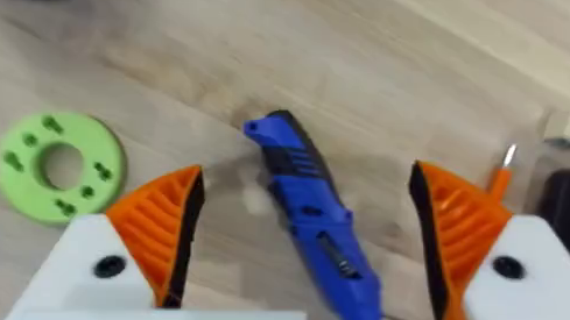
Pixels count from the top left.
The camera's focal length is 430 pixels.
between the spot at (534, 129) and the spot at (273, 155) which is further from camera The spot at (534, 129)
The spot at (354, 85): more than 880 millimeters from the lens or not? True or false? False
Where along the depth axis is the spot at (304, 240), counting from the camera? Roughly 359 millimeters
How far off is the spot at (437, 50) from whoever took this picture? Roughly 422 millimeters
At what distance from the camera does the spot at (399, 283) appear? Roughly 405 millimeters
